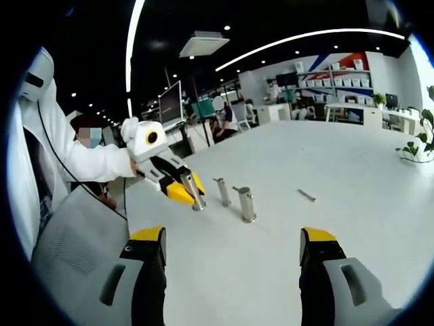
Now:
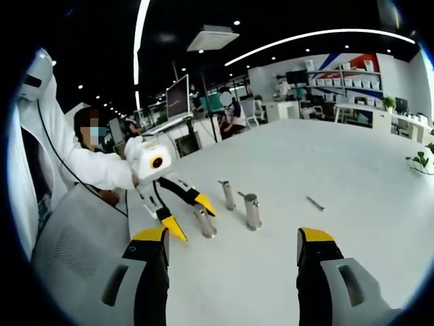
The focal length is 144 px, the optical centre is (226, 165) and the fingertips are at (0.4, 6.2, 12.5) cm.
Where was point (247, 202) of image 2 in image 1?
[241, 195]
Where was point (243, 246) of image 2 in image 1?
[240, 238]
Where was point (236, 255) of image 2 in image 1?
[233, 246]
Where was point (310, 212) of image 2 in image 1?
[301, 203]
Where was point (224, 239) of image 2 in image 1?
[220, 233]
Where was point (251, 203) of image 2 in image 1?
[245, 195]
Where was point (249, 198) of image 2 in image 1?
[243, 191]
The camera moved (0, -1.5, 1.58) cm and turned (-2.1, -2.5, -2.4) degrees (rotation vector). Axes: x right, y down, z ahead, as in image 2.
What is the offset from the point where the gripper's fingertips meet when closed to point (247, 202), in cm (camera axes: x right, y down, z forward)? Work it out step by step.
Match in image 1: (241, 195)
Lens distortion: small
Corrected for the turn = (241, 195) rotated by (2.1, 2.5, 2.4) degrees = (246, 190)
Shift in y = 190 - 202 = -12 px
Pixels from centre = 190 - 165 = 25 px
Depth = (focal length * move down - pixels from centre * move ahead) / shift = (144 * (-1.5) - 25 * 1.58) / (-12) = (-216 - 39.5) / (-12) = -255.5 / (-12) = 21.3 cm
Right of the camera ≈ 3.2 cm
Down from the camera ≈ 5.6 cm
From the fingertips = (right, down, depth) - fingertips = (3.2, 5.6, 21.3) - (0.4, 6.2, 12.5) = (2.8, -0.6, 8.8) cm
Between the fingers? no
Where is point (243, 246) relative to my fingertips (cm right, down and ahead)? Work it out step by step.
Match in image 1: (240, 238)
Lens distortion: too large to triangulate
Estimated depth ≈ 19.5 cm
Right of the camera ≈ 2.7 cm
Down from the camera ≈ 12.5 cm
From the fingertips = (right, down, depth) - fingertips = (2.7, 12.5, 19.5) - (0.4, 6.2, 12.5) = (2.3, 6.3, 7.0) cm
Between the fingers? no
